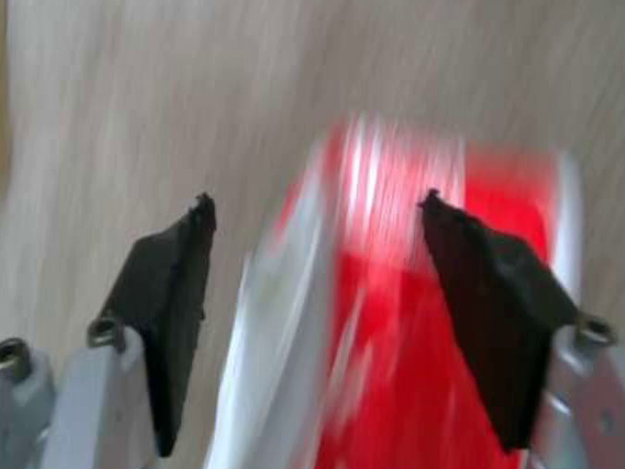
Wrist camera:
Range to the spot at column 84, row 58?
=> From the viewpoint of this photo, the spot at column 84, row 58 is 18.3 centimeters away.
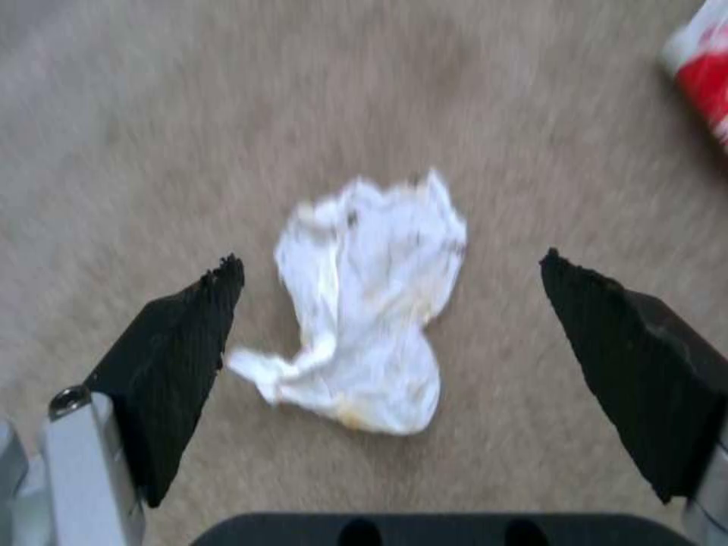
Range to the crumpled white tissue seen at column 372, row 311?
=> From the viewpoint of this photo, the crumpled white tissue seen at column 372, row 311 is 17.9 centimeters away.
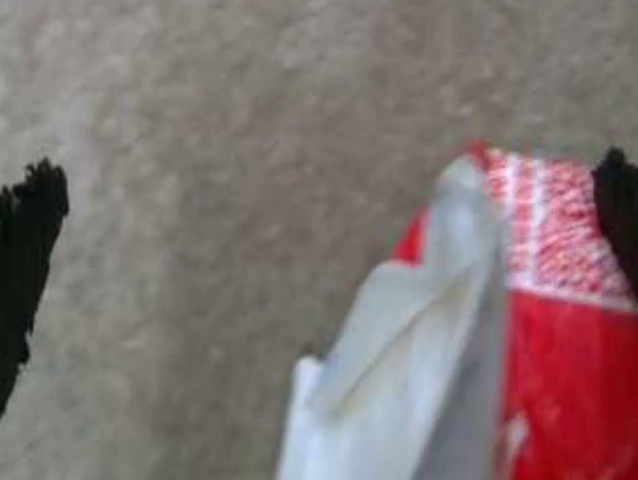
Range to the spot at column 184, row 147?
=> From the viewpoint of this photo, the spot at column 184, row 147 is 15.2 centimeters away.
